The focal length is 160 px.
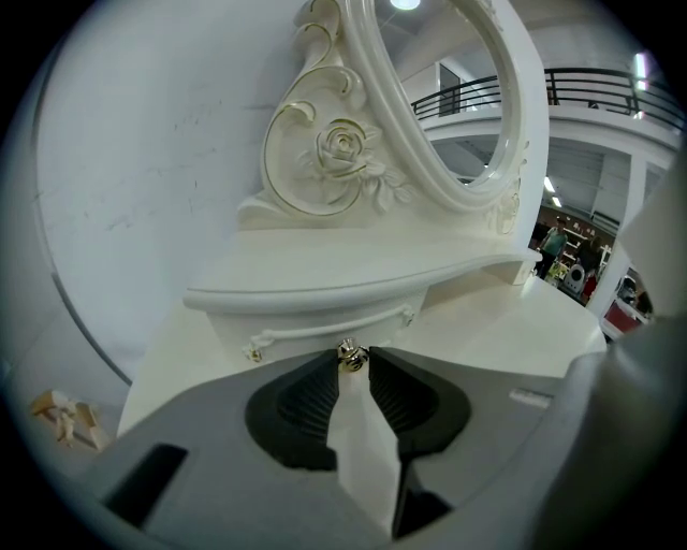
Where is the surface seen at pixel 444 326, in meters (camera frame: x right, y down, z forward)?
(0.143, 0.075, 0.208)

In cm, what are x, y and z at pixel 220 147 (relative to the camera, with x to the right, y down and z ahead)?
(-15.8, -16.0, 14.2)

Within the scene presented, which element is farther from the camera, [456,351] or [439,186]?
[439,186]

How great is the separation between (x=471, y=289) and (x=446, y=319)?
15.2cm

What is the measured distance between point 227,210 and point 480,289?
1.623 ft

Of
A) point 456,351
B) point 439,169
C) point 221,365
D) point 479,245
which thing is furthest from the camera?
point 479,245

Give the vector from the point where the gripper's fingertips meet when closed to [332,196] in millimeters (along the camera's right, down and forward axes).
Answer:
(-26, -155, 87)

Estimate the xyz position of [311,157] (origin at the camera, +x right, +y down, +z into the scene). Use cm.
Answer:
(-4.1, -13.7, 16.4)

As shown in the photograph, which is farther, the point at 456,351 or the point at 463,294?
the point at 463,294

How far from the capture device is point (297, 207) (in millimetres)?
192

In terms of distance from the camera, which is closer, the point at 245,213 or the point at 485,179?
the point at 245,213

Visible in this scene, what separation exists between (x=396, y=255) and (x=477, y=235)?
1.057 feet

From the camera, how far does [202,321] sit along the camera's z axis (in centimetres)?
16.0

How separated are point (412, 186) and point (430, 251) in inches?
4.64

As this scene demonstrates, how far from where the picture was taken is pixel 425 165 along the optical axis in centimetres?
20.3

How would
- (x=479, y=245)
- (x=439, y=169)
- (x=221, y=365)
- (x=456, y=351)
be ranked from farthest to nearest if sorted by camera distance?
(x=479, y=245)
(x=439, y=169)
(x=456, y=351)
(x=221, y=365)

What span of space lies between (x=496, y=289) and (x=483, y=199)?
21.8 cm

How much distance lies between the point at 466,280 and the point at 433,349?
0.250m

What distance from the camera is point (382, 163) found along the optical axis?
198 millimetres

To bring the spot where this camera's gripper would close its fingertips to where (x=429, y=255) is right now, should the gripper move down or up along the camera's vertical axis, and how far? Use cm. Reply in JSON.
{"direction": "up", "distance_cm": 7.5}

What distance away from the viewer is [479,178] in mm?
300

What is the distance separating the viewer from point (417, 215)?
10.00 inches

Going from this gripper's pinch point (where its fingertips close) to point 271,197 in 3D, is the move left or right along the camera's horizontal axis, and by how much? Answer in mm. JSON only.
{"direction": "left", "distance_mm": 100}

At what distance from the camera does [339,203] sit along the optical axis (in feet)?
0.677

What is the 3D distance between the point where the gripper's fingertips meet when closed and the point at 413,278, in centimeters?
7.0

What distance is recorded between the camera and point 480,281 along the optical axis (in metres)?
0.336

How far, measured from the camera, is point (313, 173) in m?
0.175
